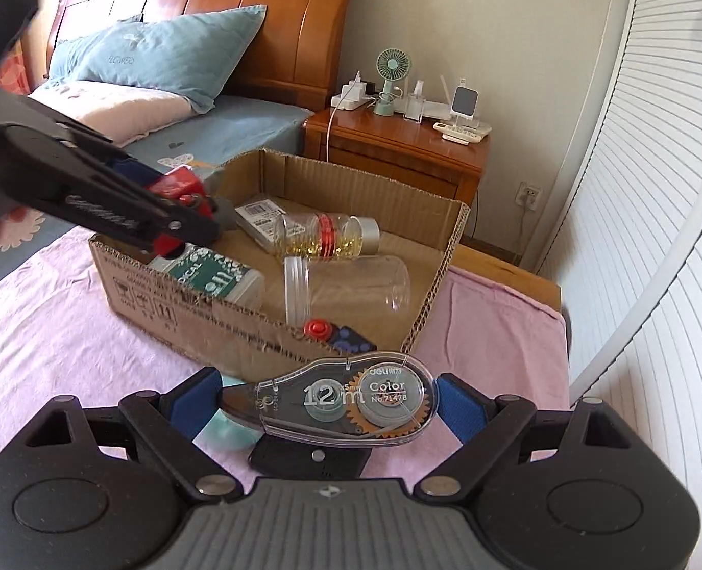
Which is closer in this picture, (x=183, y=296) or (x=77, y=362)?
(x=183, y=296)

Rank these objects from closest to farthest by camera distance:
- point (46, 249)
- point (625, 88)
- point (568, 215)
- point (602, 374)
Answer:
point (46, 249) → point (602, 374) → point (625, 88) → point (568, 215)

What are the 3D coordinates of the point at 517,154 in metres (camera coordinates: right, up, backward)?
(0.565, 0.437, -1.142)

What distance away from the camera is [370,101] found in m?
1.11

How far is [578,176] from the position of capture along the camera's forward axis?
1.05 meters

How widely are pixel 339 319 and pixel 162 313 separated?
13.7 centimetres

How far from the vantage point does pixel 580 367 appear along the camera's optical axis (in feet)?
2.24

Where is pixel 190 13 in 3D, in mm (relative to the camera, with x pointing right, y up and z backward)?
(-563, 995, -1026)

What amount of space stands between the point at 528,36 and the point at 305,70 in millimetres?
711

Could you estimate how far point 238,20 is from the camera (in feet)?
3.06

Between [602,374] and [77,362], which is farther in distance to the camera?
[602,374]

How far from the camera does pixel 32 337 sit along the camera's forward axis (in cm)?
25.1

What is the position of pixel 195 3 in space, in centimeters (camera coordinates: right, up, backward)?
(-54.2, 102.7, -100.9)

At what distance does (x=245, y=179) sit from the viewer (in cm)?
41.9

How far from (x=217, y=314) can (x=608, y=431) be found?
0.672 ft

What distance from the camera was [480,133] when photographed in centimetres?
98.6

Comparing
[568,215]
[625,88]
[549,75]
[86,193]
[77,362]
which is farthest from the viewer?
[568,215]

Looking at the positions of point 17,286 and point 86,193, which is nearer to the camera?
point 86,193

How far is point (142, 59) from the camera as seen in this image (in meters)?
0.89

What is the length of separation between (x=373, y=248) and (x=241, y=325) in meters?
0.18

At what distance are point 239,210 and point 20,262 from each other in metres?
0.40

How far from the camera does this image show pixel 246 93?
111.1cm

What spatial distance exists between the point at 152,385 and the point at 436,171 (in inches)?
32.07
